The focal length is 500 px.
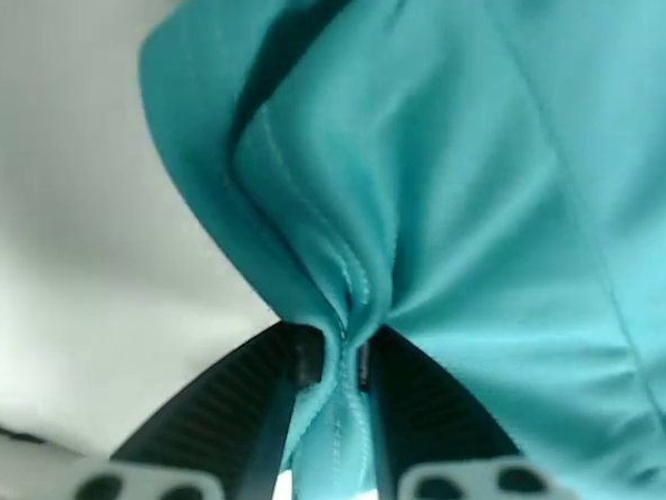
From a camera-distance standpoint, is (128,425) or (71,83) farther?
(128,425)

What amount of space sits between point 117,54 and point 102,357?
7.9cm

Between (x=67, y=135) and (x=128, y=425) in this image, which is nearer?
(x=67, y=135)

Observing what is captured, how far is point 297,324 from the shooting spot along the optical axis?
118 mm

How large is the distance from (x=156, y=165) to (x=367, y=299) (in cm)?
5.6

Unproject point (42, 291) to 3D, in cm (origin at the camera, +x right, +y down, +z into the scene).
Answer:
(-7.0, 1.0, 12.5)

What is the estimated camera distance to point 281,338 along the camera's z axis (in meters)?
0.114

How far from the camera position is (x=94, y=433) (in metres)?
0.151

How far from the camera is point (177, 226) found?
10.8cm

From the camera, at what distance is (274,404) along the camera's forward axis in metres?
0.097

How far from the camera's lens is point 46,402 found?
14.8 cm

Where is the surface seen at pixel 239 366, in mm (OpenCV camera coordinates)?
(-19, 24, 105)

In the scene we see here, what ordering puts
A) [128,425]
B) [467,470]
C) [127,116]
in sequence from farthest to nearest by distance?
1. [128,425]
2. [127,116]
3. [467,470]

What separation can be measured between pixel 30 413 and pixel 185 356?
62 mm

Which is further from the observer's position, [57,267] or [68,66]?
[57,267]

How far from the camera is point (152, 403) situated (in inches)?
5.50

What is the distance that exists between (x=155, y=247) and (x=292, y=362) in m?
0.039

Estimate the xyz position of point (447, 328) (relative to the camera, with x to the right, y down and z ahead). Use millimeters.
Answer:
(30, 21, 130)

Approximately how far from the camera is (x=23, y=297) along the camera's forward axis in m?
0.127

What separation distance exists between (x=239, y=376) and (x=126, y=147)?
50 mm

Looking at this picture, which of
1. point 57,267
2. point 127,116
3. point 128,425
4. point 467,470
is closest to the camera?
point 467,470

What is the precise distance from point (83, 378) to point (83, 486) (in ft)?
0.243

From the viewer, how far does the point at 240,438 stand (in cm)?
8.8
